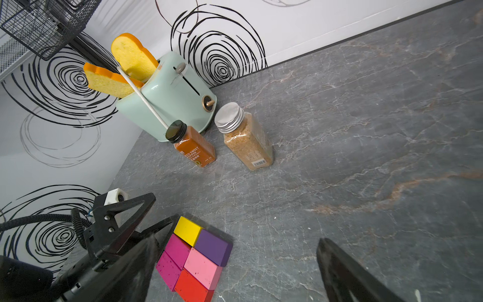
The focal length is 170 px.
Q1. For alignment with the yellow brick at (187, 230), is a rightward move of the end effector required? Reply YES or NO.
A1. NO

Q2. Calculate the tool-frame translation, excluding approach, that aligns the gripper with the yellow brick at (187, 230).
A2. left 3.5 inches, down 6.5 inches

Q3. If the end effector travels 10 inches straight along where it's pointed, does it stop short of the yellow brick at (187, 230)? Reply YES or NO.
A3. NO

